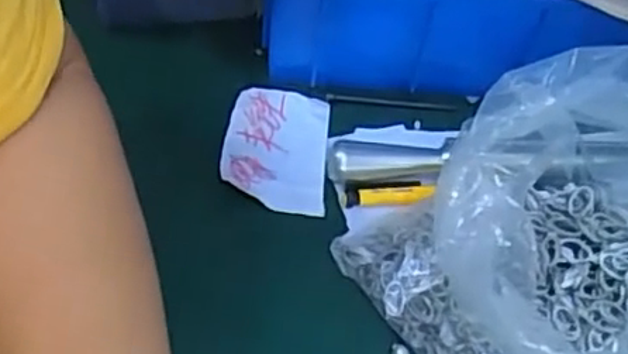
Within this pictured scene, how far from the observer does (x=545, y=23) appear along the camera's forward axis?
1.319 ft

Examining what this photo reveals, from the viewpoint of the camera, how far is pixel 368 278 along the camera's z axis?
1.241 feet

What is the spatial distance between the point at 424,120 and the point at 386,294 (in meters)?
0.116

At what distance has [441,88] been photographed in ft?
1.486

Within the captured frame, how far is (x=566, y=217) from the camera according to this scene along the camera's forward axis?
1.228 ft

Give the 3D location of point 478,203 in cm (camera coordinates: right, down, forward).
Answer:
(6.4, 1.1, 32.1)

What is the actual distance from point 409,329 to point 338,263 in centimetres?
4.7

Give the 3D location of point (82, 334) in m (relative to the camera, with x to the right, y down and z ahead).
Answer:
(-0.081, 0.055, 0.275)

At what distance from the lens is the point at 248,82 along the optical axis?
0.450 m

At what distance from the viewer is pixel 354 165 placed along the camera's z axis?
40.6 centimetres

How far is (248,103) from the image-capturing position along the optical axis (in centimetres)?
43.8

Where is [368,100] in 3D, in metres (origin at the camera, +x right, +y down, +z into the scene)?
(0.030, -0.042, 0.450)

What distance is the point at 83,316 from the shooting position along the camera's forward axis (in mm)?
278

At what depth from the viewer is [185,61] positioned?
457 mm
